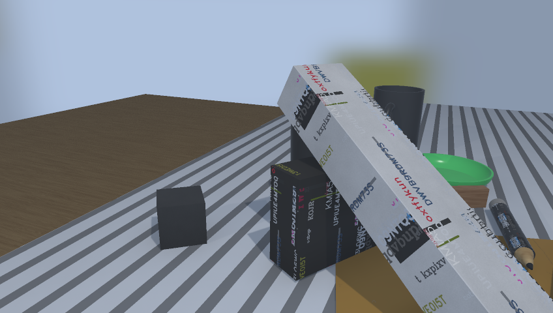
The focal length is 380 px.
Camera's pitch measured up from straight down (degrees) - 72 deg
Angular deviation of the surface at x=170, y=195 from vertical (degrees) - 90 deg
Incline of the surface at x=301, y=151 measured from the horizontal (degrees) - 89 deg
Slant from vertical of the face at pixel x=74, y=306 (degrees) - 90 deg
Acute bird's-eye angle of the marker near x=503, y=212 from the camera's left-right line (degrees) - 73 deg
